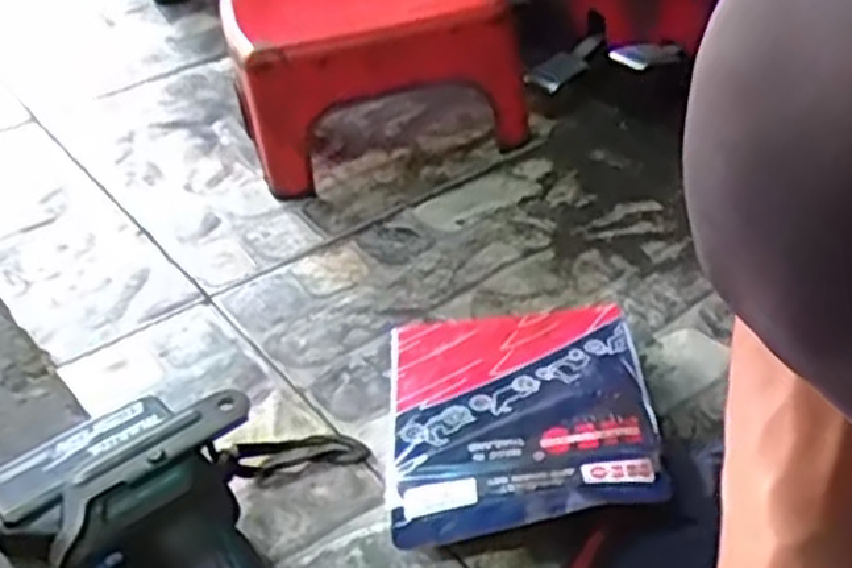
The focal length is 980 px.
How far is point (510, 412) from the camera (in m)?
0.605
